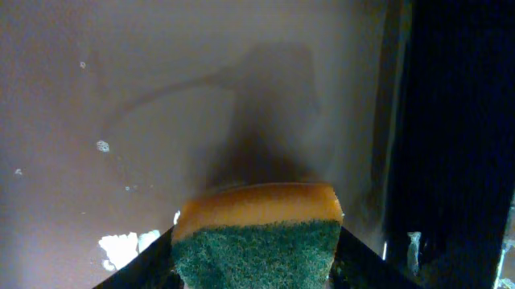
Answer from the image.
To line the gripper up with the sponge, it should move 0 millimetres right and 17 millimetres up.
